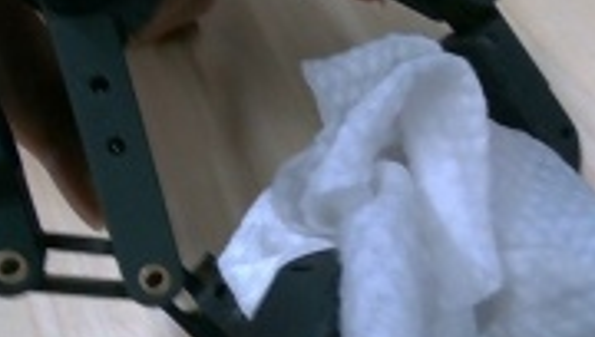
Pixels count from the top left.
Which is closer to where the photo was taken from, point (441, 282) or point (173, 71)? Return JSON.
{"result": "point (441, 282)"}

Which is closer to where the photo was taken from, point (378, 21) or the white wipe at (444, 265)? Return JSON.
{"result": "white wipe at (444, 265)"}

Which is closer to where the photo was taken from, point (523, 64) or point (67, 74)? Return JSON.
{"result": "point (67, 74)"}

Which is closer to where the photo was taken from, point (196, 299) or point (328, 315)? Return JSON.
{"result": "point (328, 315)"}

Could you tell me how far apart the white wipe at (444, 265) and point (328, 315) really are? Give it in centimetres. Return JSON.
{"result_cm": 2.0}

